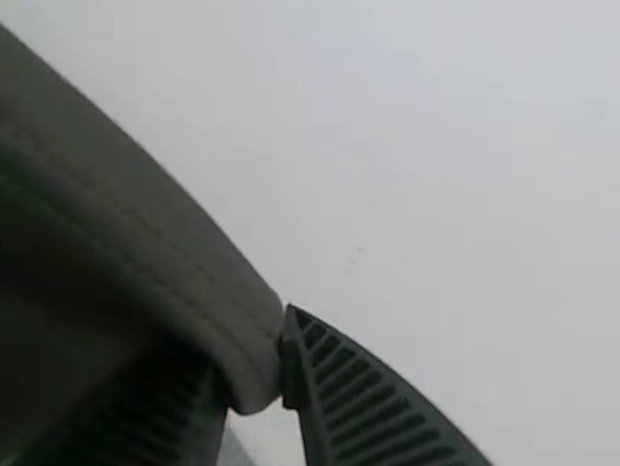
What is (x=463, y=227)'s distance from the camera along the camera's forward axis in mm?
328

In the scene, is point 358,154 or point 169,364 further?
point 358,154

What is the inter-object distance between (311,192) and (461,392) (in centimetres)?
14.2

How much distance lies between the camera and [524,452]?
0.379m

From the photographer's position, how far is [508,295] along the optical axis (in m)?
0.337

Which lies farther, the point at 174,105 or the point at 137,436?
the point at 174,105

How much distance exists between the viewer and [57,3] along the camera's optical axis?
0.323 metres

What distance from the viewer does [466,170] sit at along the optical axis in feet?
1.033

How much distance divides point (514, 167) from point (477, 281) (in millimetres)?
64

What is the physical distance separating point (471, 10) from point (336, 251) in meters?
0.140

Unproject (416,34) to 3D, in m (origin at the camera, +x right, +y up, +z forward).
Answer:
(0.049, 0.092, 0.300)

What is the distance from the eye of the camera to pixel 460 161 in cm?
31.4

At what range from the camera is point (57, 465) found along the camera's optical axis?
0.084m

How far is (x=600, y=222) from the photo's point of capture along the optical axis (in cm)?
30.5

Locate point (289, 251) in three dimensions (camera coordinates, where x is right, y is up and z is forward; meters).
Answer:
(-0.011, -0.010, 0.363)

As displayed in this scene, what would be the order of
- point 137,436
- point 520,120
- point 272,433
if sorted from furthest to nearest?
point 272,433
point 520,120
point 137,436

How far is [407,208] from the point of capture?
0.332 metres

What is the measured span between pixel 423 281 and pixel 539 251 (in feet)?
0.198

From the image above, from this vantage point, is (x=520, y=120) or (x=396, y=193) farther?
(x=396, y=193)

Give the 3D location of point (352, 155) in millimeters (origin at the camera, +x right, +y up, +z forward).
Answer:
(21, 39, 328)

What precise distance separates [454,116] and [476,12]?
0.047m

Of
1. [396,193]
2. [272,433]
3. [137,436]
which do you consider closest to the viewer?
[137,436]

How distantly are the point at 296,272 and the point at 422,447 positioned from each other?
27.7 centimetres
